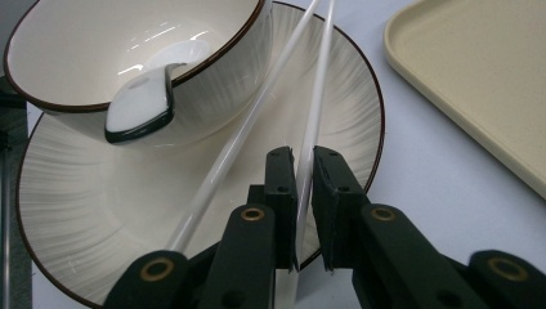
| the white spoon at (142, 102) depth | 0.069m |
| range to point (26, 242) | 0.118m |
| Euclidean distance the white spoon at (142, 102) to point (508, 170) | 0.159m |
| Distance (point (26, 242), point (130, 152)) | 0.063m |
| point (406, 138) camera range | 0.148m |
